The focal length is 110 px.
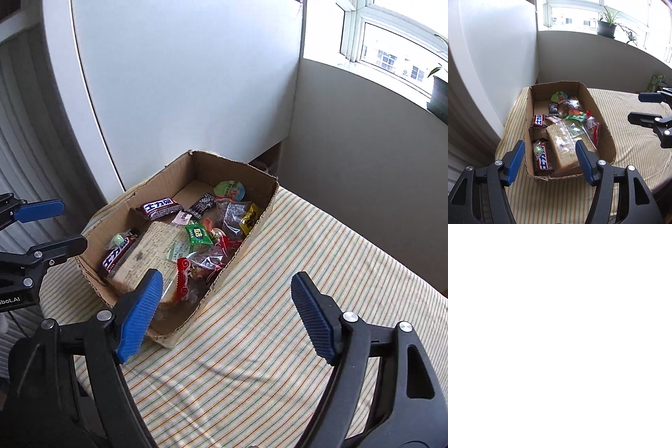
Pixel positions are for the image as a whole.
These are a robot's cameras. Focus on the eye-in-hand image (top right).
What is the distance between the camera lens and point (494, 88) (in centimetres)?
20.1

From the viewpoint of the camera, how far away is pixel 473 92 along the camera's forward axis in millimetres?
124

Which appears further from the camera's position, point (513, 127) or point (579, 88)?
point (579, 88)

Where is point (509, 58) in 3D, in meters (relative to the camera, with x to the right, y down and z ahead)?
(-0.144, -0.160, 0.255)

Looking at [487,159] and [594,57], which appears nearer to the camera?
[487,159]

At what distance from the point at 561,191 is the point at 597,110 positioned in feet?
0.652

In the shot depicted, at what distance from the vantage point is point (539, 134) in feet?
0.832

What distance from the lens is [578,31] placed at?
54.5cm

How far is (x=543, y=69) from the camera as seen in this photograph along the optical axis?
29.55 inches

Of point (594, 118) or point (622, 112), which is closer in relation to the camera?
point (594, 118)

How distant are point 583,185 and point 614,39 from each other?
0.842m

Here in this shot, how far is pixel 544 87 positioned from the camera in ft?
1.024

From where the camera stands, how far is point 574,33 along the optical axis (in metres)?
0.554

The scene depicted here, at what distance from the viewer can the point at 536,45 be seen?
560 millimetres

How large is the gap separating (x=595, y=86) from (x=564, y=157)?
79.7 centimetres

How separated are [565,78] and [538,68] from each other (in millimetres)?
224

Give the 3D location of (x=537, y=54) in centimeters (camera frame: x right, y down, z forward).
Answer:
(-14.3, -38.9, 62.0)
